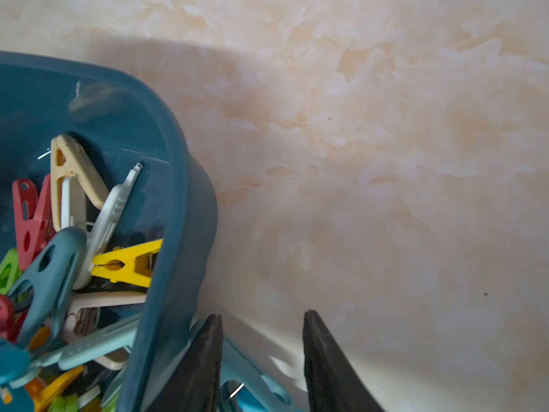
wrist camera vertical offset from the gripper's centerline to the blue peg near (255,384)
Options: down 36 millimeters | up 36 millimeters
down 36 millimeters

how far left-right is the blue peg near (255,384) relative to the hand
Left 5 millimeters.

